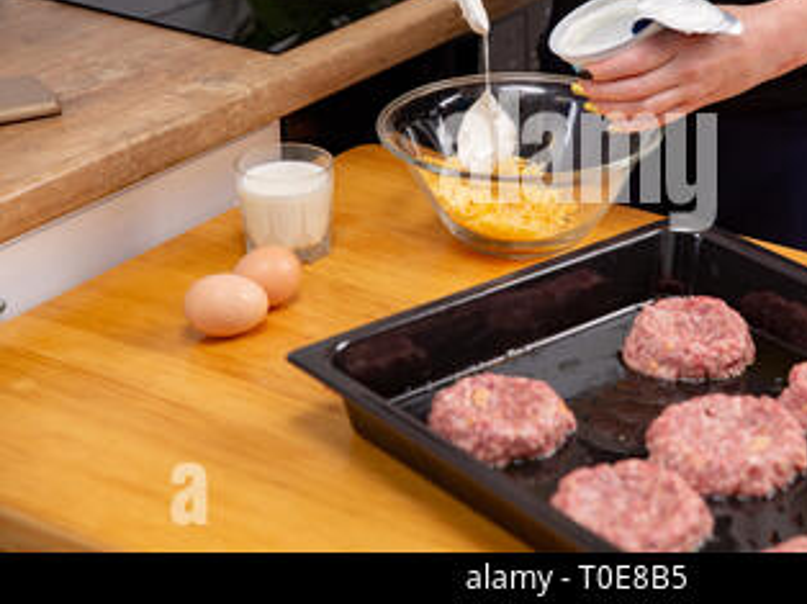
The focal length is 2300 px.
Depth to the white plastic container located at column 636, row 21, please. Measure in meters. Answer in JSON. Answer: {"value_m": 1.614}
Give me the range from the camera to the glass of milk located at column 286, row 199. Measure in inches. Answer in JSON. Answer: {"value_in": 67.6}
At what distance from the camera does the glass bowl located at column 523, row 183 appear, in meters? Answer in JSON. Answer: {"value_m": 1.704}
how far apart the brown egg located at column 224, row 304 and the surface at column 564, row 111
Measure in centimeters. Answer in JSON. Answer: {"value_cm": 38.2}
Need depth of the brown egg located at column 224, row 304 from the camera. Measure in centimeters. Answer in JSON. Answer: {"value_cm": 162.1}
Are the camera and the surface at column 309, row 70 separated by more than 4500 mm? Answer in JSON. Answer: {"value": false}
